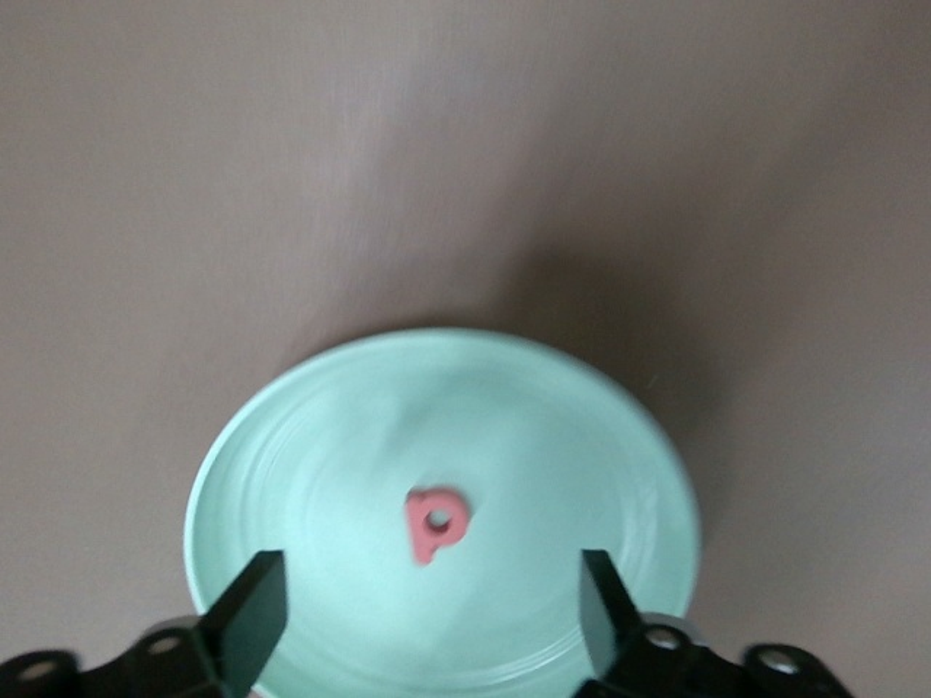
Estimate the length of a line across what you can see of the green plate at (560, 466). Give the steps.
Real span: about 18.8 cm
Opposite edges: (188, 513), (696, 513)
Span in pixels = 696 - 188 = 508 px
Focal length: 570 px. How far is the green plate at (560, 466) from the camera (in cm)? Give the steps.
Distance from the camera = focal length * real span / span in pixels = 570 * 18.8 / 508 = 21.1 cm
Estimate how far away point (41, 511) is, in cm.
24.2
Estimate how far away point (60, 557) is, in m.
0.249
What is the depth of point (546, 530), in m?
0.234
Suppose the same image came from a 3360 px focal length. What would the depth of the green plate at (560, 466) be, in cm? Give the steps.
Distance from the camera = focal length * real span / span in pixels = 3360 * 18.8 / 508 = 124.3 cm
